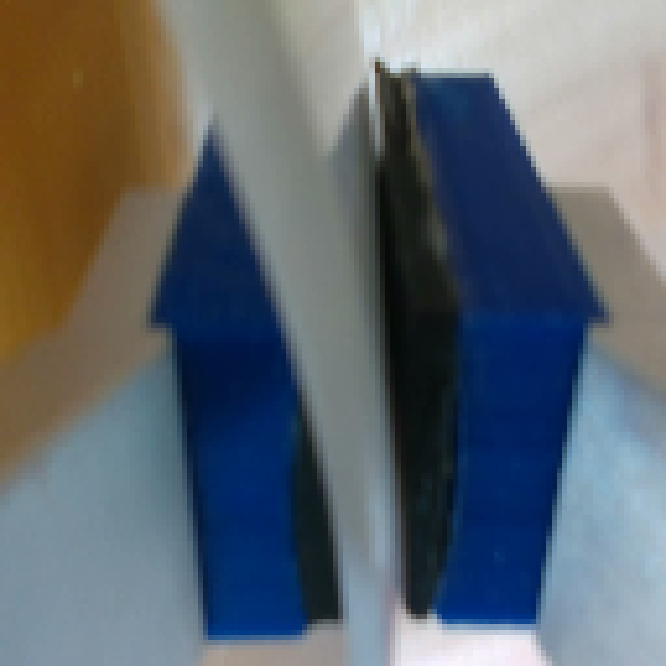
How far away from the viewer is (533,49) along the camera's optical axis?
0.17 meters

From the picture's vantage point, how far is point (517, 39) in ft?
0.56

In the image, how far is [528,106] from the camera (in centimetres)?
17.5

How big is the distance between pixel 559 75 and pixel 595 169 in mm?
23

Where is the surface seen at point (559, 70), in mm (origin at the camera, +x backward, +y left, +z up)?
(-173, -60, 52)

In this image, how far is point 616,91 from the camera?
6.88 inches

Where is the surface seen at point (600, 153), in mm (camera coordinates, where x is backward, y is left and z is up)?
(-179, -74, 37)

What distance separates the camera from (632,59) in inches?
6.80

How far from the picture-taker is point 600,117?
0.578ft

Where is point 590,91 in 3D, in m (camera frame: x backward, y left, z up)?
(-0.174, -0.069, 0.048)

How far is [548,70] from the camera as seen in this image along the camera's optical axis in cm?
17.3

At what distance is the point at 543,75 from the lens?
17.3 cm

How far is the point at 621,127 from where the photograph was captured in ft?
0.58
